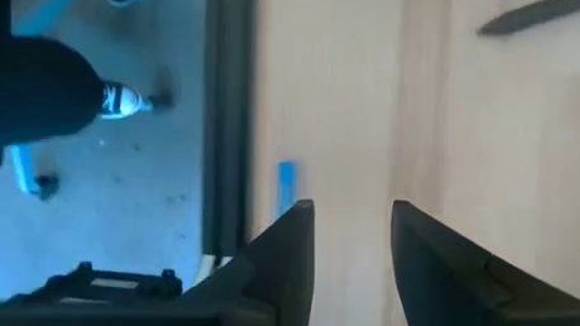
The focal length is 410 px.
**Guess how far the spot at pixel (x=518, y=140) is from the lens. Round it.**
Its depth is about 19 centimetres.

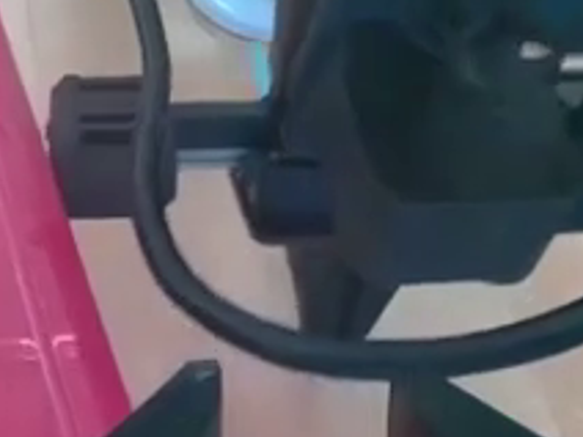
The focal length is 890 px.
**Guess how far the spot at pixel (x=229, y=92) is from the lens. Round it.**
Its depth is about 43 centimetres.

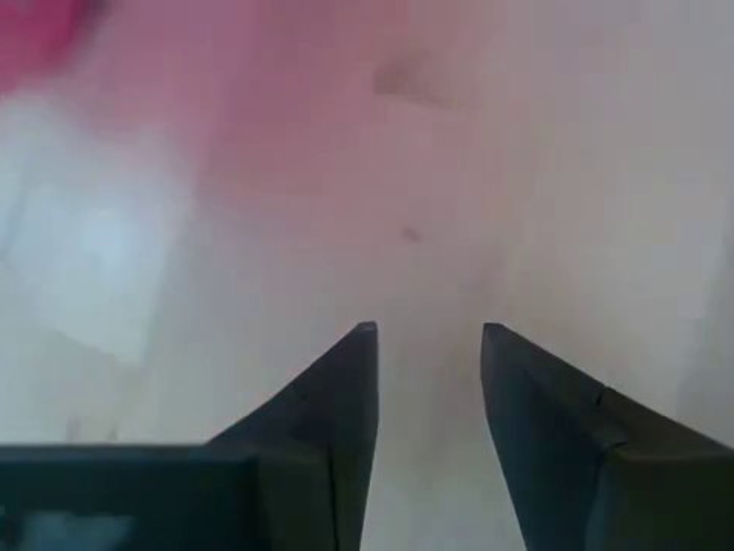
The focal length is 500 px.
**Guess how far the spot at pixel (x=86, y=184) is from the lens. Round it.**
Its depth is about 17 centimetres.

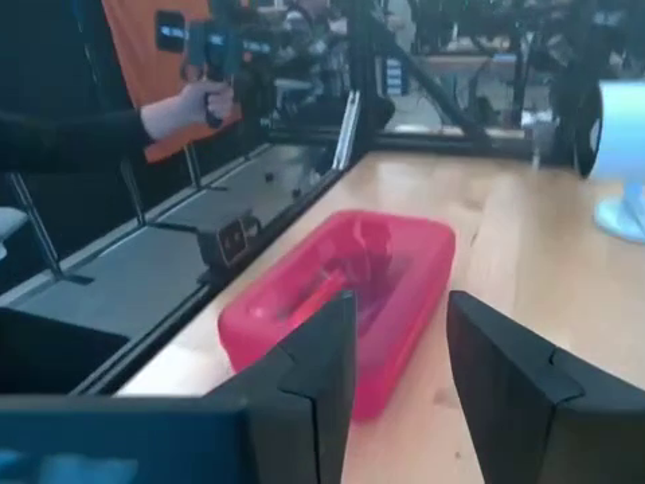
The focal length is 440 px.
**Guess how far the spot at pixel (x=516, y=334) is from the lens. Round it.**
Its depth is about 8 centimetres.

